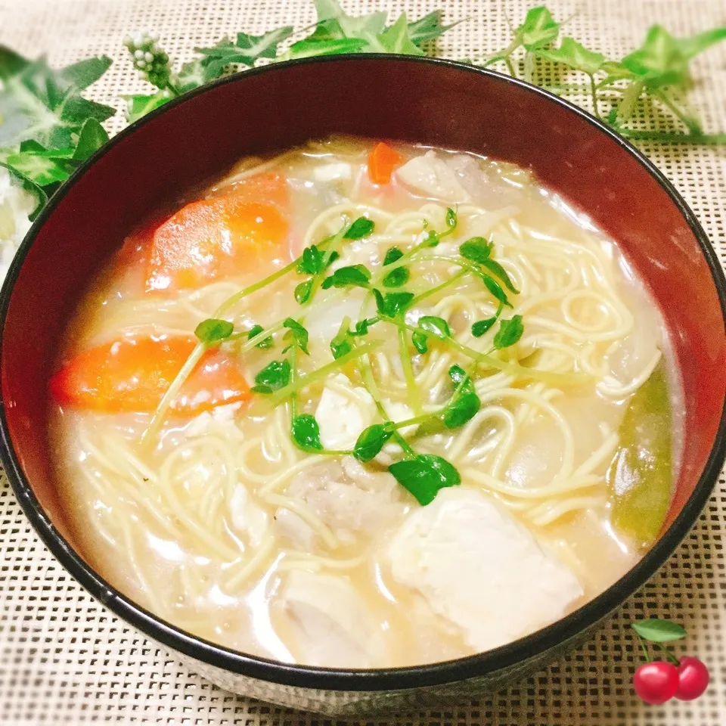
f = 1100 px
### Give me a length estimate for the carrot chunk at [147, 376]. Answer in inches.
About 1.7 in.

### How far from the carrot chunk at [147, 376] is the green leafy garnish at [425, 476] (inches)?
About 2.7 in.

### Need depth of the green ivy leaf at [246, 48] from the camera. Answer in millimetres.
About 299 mm.

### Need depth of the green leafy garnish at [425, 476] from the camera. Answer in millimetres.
About 229 mm.

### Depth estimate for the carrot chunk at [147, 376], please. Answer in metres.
About 0.248 m.

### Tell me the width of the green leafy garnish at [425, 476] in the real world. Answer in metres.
About 0.011 m.

